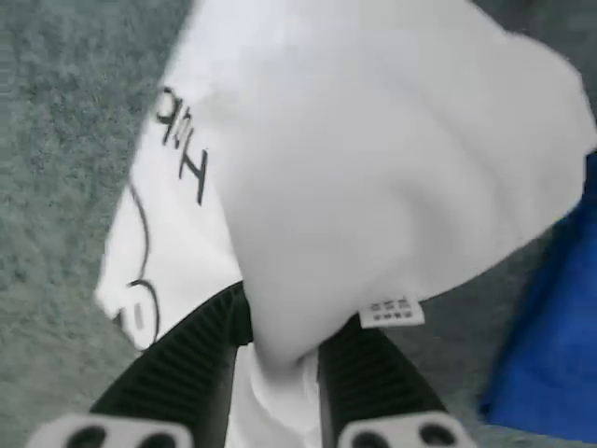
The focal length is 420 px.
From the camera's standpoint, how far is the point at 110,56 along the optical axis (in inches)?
6.72

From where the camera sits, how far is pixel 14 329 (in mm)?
213

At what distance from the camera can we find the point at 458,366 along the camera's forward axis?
0.708 feet

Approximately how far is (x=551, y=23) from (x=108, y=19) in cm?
17.3

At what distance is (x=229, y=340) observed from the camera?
0.105 metres

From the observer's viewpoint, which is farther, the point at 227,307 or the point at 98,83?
the point at 98,83

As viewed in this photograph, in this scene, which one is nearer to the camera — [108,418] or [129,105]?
[108,418]

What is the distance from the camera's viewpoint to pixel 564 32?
0.164 meters

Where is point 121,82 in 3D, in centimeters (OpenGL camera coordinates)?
(-7.7, 5.9, -17.4)

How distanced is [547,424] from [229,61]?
8.70 inches

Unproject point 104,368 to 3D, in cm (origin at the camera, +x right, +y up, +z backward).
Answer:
(-10.6, -7.5, -21.9)

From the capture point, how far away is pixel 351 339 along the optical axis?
105 millimetres

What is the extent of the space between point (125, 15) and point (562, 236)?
205 mm

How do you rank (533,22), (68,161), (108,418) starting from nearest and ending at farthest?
(108,418) < (533,22) < (68,161)

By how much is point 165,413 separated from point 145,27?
147 mm

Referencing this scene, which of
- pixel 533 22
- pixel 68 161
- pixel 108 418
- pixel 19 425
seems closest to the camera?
pixel 108 418

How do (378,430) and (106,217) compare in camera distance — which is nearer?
(378,430)

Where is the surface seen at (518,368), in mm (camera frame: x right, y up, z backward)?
(100, -68, -200)

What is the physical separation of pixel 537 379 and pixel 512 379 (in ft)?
0.036

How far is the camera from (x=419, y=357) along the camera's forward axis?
214mm

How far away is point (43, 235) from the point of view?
19.8 centimetres

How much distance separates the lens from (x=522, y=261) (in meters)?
0.197

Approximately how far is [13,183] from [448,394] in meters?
0.234
